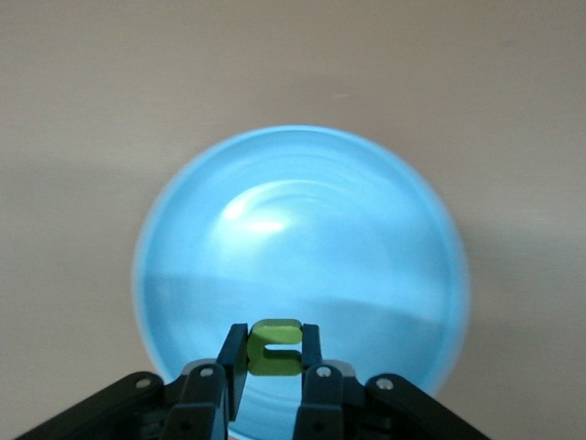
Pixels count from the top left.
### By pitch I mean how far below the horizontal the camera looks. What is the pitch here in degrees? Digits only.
84

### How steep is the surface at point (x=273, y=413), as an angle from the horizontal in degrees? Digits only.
28

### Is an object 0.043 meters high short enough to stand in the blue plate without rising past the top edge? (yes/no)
No.

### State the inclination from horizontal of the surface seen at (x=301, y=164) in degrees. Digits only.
24

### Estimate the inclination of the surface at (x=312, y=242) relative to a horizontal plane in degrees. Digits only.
1

